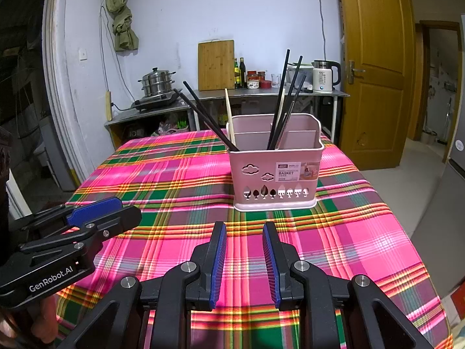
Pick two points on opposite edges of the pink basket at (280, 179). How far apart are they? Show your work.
Physical size ≈ 13.9 cm
Edges: (230, 163), (320, 160)
Apparent size = √((320 - 230)² + (163 - 160)²) = 90 px
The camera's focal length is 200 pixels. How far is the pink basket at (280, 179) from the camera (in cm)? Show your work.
Distance from the camera = focal length · physical size / apparent size = 200 · 13.9 / 90 = 30.9 cm
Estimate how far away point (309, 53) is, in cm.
145.6
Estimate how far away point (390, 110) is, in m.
1.355
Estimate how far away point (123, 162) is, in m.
0.553
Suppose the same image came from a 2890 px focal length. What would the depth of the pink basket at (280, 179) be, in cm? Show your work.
Distance from the camera = focal length · physical size / apparent size = 2890 · 13.9 / 90 = 446.3 cm
